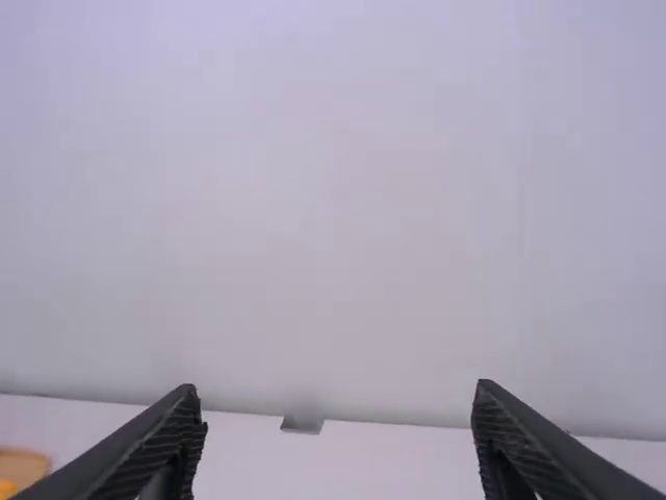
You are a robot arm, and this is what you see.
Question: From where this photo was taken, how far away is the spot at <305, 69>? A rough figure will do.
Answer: ~50 cm.

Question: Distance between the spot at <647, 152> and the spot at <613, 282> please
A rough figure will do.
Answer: ~16 cm.

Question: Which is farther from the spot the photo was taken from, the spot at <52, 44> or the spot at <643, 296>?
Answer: The spot at <52, 44>.

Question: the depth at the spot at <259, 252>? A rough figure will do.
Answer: ~60 cm.

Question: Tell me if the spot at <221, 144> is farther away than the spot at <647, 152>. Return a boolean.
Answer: True

